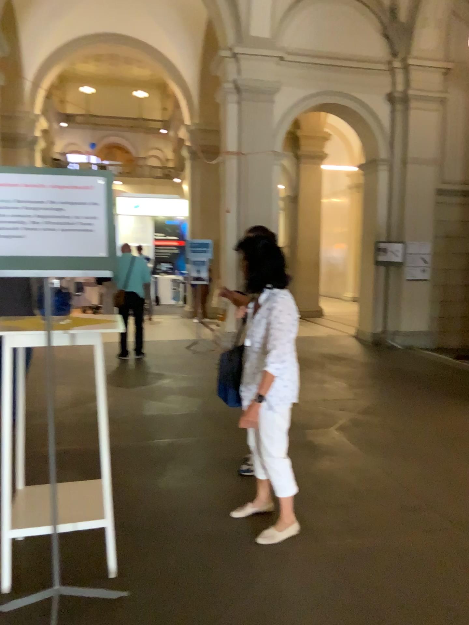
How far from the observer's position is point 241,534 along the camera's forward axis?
2750 millimetres

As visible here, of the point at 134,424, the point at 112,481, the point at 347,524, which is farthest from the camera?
the point at 134,424

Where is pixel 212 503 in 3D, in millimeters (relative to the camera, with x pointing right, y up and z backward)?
(-138, -1155, -3109)

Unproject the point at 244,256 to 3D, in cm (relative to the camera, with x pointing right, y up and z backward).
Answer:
(4, 27, -262)

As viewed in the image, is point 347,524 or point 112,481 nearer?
point 347,524

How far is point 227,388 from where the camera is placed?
288 cm

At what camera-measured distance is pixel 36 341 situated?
2.30m

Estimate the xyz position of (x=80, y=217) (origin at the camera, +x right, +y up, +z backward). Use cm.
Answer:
(-58, 35, -195)

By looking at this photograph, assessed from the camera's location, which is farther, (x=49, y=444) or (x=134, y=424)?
(x=134, y=424)

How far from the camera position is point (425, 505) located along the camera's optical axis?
10.3 feet

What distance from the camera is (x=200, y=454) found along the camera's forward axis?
155 inches

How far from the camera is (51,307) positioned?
95.0 inches

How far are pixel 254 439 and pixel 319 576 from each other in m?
0.76

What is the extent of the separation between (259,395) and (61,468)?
174 cm

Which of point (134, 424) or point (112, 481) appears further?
point (134, 424)

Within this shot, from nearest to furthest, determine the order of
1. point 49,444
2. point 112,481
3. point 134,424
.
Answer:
point 49,444
point 112,481
point 134,424

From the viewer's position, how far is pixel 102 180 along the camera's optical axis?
1.95 m

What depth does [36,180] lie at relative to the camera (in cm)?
191

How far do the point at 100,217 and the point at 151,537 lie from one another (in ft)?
5.71

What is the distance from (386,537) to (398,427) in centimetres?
191

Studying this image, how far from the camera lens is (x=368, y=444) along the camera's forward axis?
13.6 feet

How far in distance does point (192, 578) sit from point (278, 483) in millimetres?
672

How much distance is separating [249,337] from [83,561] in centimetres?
137
